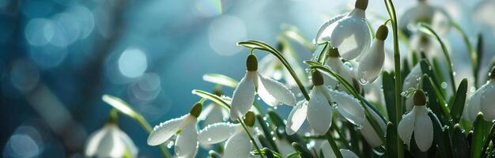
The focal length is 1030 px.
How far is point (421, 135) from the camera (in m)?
0.425
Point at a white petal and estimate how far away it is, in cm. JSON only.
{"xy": [351, 35], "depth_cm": 41.4}
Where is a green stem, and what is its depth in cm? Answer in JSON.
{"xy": [280, 58], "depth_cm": 42.2}
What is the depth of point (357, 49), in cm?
41.5
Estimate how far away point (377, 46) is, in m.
0.426
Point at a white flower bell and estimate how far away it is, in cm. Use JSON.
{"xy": [323, 108], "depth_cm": 41.8}
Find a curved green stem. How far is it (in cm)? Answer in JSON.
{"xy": [443, 50], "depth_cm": 51.3}
